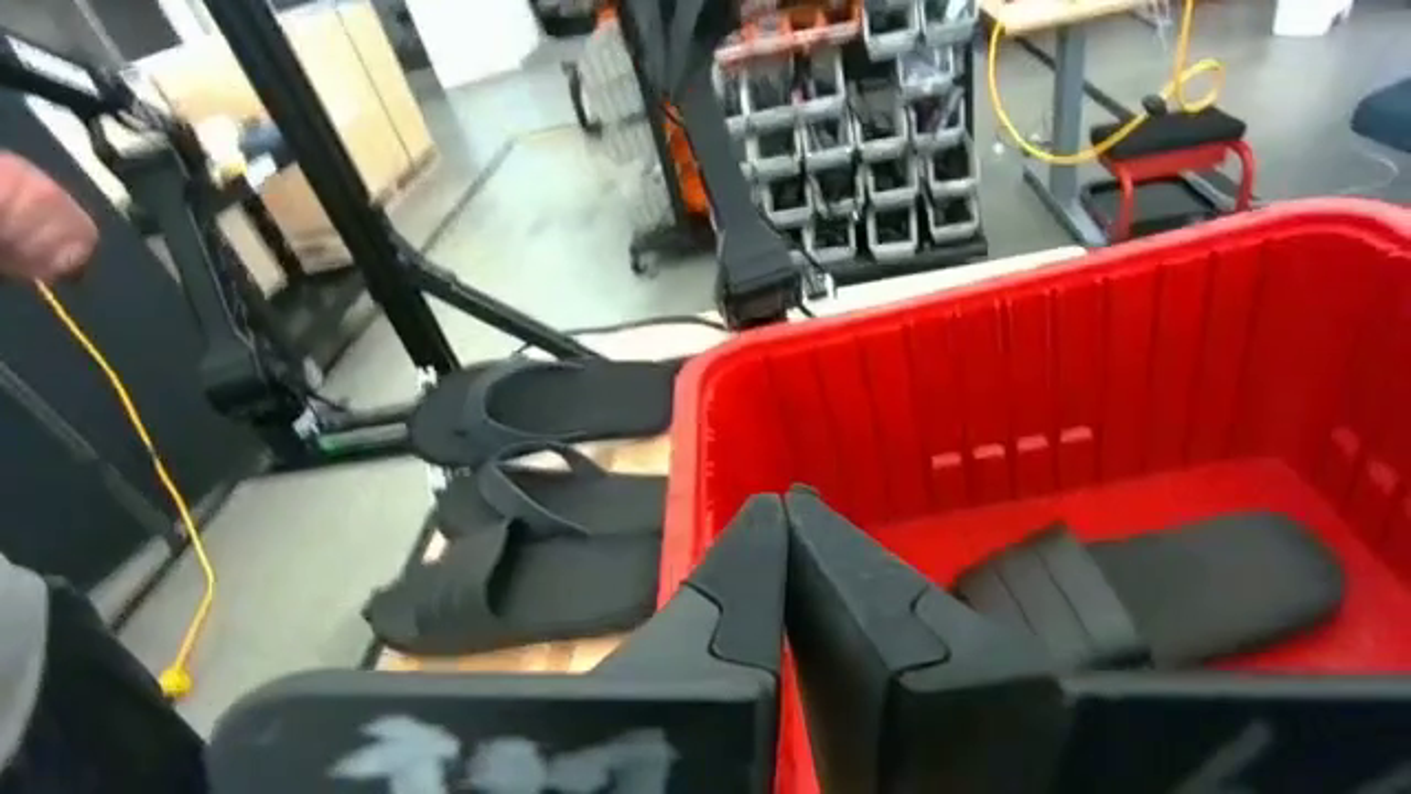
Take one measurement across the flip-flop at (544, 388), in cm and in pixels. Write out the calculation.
True size ≈ 8.6 cm
Endpoints: (539, 359), (553, 440)
Size in the image = √((553 − 539)² + (440 − 359)²) = 82 px
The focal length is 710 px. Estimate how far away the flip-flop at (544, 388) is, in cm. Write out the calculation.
Depth = focal length × true size ÷ size in the image = 710 × 8.6 ÷ 82 = 74.5 cm
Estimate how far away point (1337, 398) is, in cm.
45.2
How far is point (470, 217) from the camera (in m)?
3.774
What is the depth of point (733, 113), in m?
2.166
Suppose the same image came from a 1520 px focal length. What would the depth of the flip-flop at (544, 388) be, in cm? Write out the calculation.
Depth = focal length × true size ÷ size in the image = 1520 × 8.6 ÷ 82 = 159.4 cm
